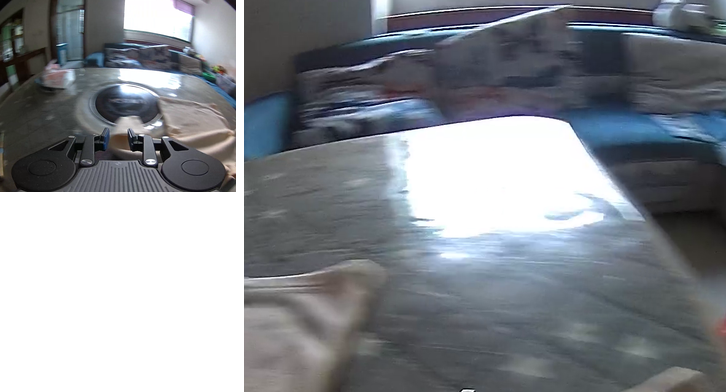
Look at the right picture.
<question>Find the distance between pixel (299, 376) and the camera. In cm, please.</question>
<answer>23.2</answer>
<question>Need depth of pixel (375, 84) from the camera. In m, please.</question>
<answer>1.933</answer>
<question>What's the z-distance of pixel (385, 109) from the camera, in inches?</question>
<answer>71.5</answer>
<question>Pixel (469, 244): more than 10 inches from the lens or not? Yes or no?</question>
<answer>Yes.</answer>
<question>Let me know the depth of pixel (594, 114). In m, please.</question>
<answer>1.899</answer>
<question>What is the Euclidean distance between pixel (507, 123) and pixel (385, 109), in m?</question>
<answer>1.267</answer>
